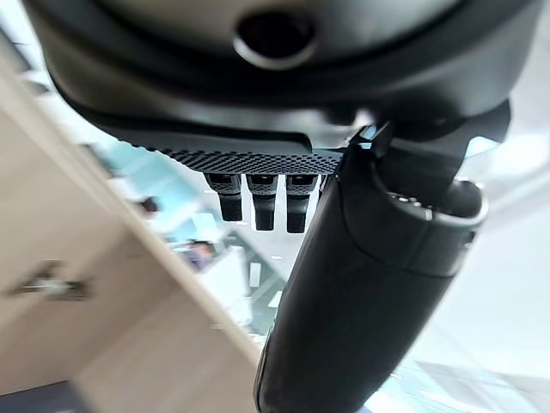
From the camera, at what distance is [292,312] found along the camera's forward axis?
0.070 m

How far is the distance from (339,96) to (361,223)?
0.082 feet

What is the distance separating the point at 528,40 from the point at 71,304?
497 mm

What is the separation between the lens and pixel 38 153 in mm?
239

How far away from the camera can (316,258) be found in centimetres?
6.2

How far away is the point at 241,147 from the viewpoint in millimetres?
63

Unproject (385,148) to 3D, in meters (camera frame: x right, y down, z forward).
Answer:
(0.019, -0.013, 0.051)

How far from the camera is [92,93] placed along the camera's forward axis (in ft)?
0.152

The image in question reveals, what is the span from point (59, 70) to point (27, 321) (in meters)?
0.432

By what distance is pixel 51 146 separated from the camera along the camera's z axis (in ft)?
0.799

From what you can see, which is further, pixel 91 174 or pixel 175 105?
pixel 91 174

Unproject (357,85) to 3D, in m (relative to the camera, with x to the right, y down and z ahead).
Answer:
(0.012, -0.022, 0.044)

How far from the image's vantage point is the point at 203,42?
0.041 metres

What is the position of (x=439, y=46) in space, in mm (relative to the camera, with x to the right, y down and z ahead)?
(23, -26, 40)

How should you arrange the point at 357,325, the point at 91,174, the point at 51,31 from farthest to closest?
the point at 91,174 > the point at 357,325 > the point at 51,31

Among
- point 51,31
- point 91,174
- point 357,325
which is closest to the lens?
point 51,31

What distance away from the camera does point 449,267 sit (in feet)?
0.177

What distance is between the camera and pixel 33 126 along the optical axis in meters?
0.225

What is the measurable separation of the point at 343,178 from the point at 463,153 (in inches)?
0.89

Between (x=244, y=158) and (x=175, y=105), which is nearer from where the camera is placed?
(x=175, y=105)

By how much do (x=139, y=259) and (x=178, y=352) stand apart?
22.8 cm

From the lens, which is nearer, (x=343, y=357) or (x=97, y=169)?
(x=343, y=357)
